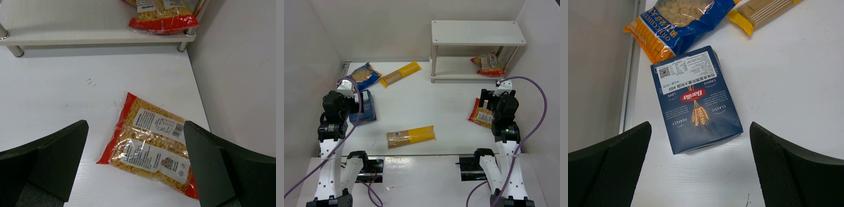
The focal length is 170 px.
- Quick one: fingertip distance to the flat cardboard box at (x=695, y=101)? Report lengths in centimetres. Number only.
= 18.1
